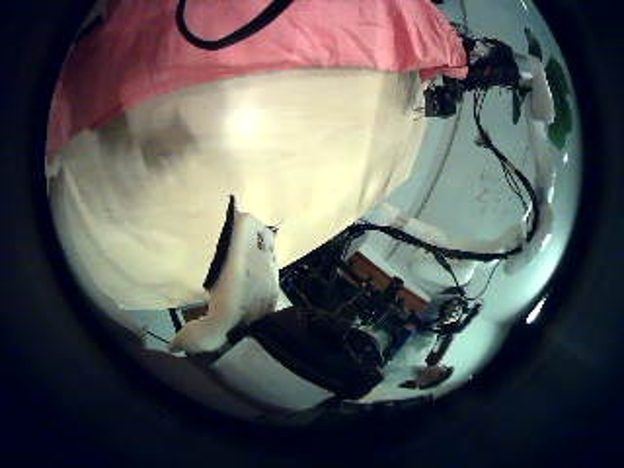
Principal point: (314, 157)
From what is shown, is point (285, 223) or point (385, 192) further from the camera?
point (385, 192)

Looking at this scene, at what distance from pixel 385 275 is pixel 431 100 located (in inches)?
70.06

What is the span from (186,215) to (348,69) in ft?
0.76

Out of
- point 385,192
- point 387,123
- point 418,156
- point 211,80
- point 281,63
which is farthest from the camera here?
point 418,156

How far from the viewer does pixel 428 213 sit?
3.337ft

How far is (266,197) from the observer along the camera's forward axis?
15.6cm

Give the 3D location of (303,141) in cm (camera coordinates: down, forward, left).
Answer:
(-1.8, 16.1, 1.2)

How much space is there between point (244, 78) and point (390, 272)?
76.79 inches

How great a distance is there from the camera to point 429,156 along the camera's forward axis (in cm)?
95.7

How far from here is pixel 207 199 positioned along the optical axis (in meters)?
0.11

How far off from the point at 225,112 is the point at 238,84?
2.3 centimetres

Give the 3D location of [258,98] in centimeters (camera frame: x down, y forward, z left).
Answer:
(-4.9, 11.1, 4.6)

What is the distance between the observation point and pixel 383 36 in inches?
6.06

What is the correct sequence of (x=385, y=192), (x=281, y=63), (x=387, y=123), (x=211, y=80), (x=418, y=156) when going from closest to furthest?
(x=211, y=80) → (x=281, y=63) → (x=387, y=123) → (x=385, y=192) → (x=418, y=156)

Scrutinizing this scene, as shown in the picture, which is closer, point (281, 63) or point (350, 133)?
point (281, 63)

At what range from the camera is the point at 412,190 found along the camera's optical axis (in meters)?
1.11

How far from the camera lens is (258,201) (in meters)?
0.15

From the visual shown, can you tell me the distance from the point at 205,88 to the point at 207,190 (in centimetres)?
8.3

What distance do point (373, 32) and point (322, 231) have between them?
0.34m

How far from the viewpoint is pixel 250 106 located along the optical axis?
110 mm

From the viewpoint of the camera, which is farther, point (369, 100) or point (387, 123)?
point (387, 123)

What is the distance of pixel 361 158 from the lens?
0.27 m

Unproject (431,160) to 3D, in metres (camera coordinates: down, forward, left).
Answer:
(0.022, 0.949, -0.909)
